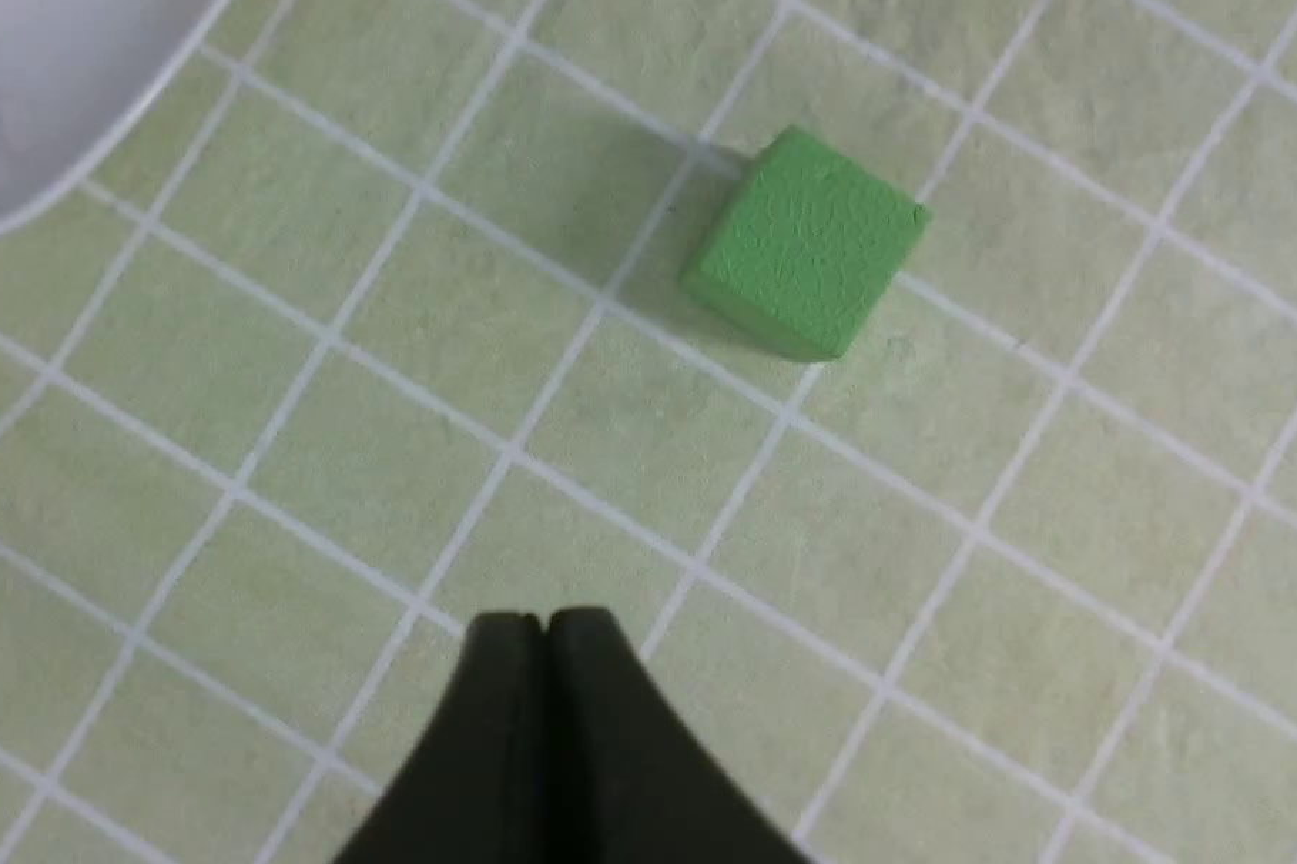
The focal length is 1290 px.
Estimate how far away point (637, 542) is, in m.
0.292
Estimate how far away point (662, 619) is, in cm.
29.0
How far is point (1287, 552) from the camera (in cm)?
28.9
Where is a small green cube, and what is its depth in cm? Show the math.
Location: (791, 270)
Opposite edges: (731, 204), (878, 298)
Size in pixels = √((878 - 731)² + (298 - 204)²) = 174 px
Real size ≈ 3.5 cm
Depth = focal length · real size / size in pixels = 1290 · 3.5 / 174 = 25.9 cm
